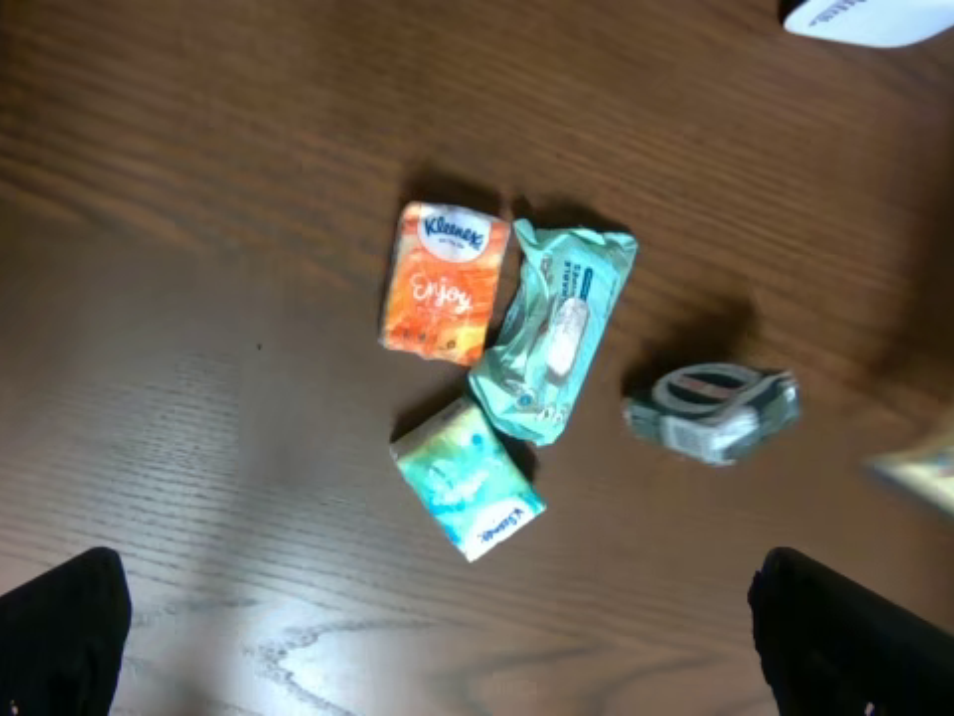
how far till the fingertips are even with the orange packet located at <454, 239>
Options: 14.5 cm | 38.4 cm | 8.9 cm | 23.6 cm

23.6 cm

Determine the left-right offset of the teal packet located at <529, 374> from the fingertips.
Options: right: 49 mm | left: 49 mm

right: 49 mm

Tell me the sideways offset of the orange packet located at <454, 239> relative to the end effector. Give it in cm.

right: 1.0 cm

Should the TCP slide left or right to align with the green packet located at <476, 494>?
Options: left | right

right

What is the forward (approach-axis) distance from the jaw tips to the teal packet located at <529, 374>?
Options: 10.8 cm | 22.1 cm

22.1 cm

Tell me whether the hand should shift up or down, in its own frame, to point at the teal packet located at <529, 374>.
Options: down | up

down

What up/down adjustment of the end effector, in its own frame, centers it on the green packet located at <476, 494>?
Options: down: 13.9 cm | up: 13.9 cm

down: 13.9 cm

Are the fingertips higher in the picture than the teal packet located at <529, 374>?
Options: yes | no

no

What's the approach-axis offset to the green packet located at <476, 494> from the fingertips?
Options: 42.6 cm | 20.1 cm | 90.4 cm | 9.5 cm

20.1 cm

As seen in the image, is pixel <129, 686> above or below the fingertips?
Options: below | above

below

